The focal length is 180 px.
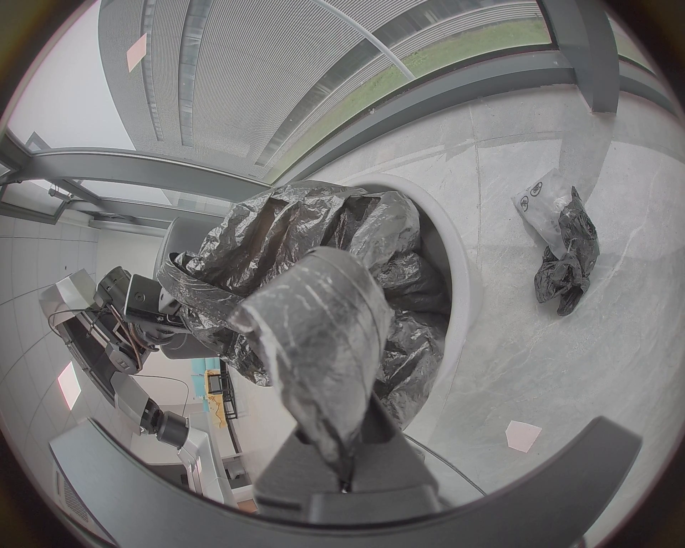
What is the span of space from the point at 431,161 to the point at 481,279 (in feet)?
0.88

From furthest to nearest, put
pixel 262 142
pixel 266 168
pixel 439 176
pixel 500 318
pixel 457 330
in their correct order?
pixel 266 168, pixel 262 142, pixel 439 176, pixel 500 318, pixel 457 330

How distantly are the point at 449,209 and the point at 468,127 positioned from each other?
0.19 m

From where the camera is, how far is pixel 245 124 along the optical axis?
20.75 inches

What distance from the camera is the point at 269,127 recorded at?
0.56 m

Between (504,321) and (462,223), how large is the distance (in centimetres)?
18.6

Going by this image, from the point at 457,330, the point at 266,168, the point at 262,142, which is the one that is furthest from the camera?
the point at 266,168

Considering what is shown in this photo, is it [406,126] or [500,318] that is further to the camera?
[406,126]

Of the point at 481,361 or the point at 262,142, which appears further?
the point at 262,142

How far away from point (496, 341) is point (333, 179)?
655 millimetres

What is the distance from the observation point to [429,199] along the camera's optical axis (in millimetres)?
112

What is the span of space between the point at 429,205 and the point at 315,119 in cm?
64.1

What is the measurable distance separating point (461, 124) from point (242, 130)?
74.9 centimetres

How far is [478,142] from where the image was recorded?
0.26 meters

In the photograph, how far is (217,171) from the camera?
0.88 meters

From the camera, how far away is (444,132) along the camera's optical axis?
30.9 centimetres

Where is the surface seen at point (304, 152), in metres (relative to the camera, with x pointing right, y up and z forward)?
(-0.166, 0.539, 0.717)

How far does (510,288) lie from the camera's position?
229 millimetres

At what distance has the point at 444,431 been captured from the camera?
0.27 meters

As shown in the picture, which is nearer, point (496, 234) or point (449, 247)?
point (449, 247)

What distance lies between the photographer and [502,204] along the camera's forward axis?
239mm

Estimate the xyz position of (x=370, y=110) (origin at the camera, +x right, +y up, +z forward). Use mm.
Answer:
(84, 480, 423)

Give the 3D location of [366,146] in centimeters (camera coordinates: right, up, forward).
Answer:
(7.6, 39.4, 49.5)
